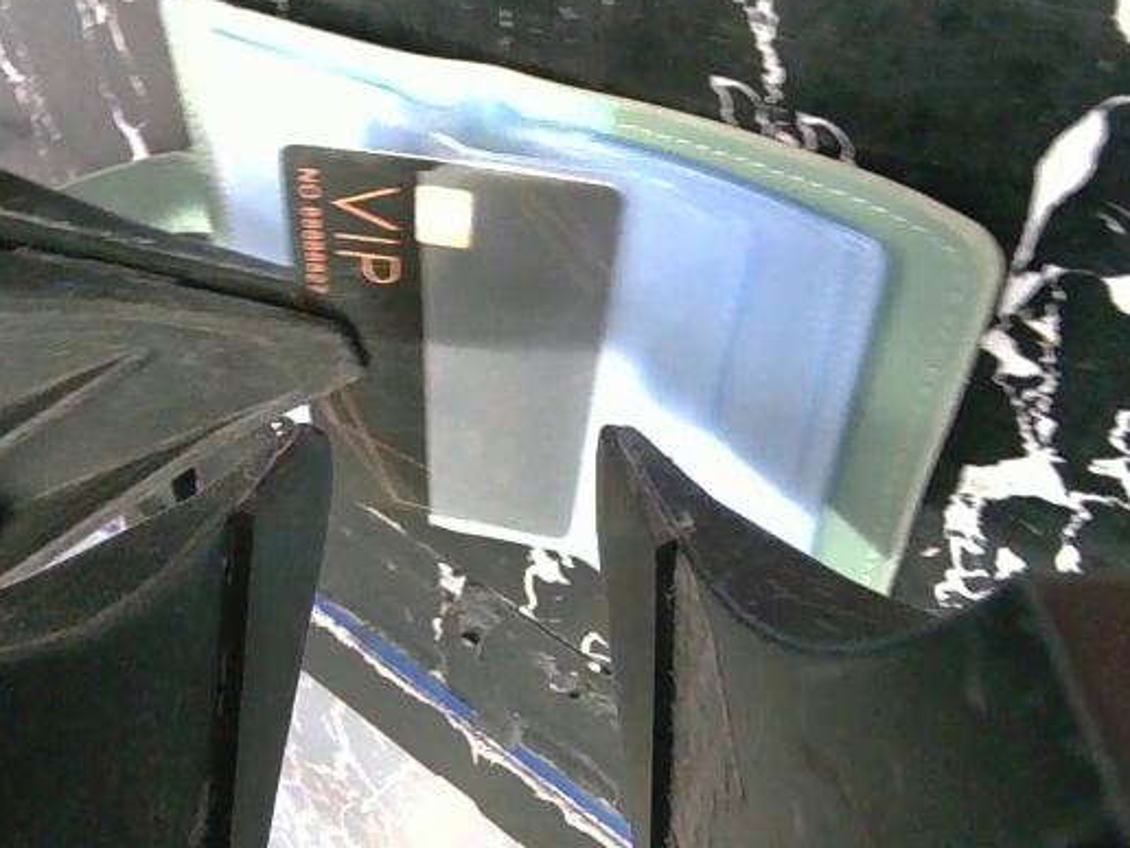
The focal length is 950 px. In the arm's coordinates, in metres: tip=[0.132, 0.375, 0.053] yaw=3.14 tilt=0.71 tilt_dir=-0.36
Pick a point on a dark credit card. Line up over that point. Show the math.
Dark credit card: at (347, 246)
Spot straight below the gripper: (544, 368)
Error right in the image ≈ -0.030 m
Error up in the image ≈ 0.021 m
Image right, in the arm's axes = (cos(yaw), sin(yaw)) = (cos(3.14), sin(3.14)) = (-1.000, 0.002)
Image up, in the arm's axes = (-sin(yaw), cos(yaw)) = (-0.002, -1.000)
Move = error right × image right + error up × image up = -0.030 × (-1.000, 0.002) + 0.021 × (-0.002, -1.000) = (0.030, -0.021) m
New position = tip + move = (0.132, 0.375) + (0.030, -0.021) = (0.162, 0.354) m
Distance to move = √(0.030² + (-0.021)²) = 0.037 m
Lined up to begin with (within 0.02 m)? 0.037 ≥ 0.02, so no
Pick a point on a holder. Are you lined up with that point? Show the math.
Holder: at (923, 345)
Spot straight below the gripper: (544, 368)
Error right in the image ≈ 0.055 m
Error up in the image ≈ 0.026 m
Image right, in the arm's axes = (cos(yaw), sin(yaw)) = (cos(3.14), sin(3.14)) = (-1.000, 0.002)
Image up, in the arm's axes = (-sin(yaw), cos(yaw)) = (-0.002, -1.000)
Move = error right × image right + error up × image up = 0.055 × (-1.000, 0.002) + 0.026 × (-0.002, -1.000) = (-0.055, -0.026) m
New position = tip + move = (0.132, 0.375) + (-0.055, -0.026) = (0.077, 0.349) m
Distance to move = √((-0.055)² + (-0.026)²) = 0.061 m
Lined up (within 0.02 m)? 0.061 ≥ 0.02, so no
